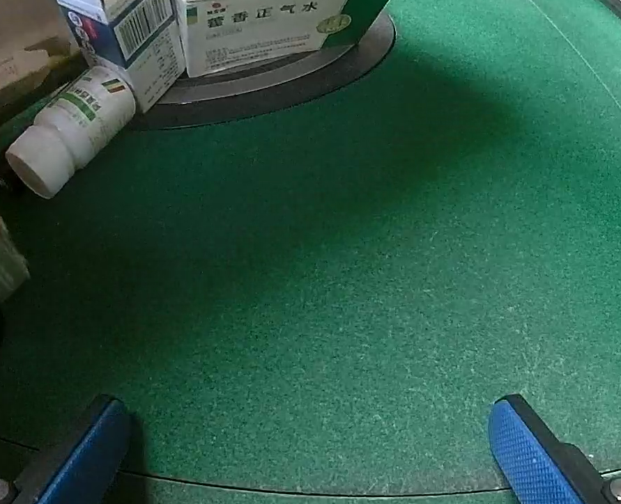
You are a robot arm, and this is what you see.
The point at (123,287) has a depth from the camera of 0.142 metres.
The point at (40,283) has a depth from the camera of 0.142 metres.
The point at (48,189) has a depth from the camera of 0.152 metres.
The point at (270,138) has a depth from the camera of 0.189 metres.
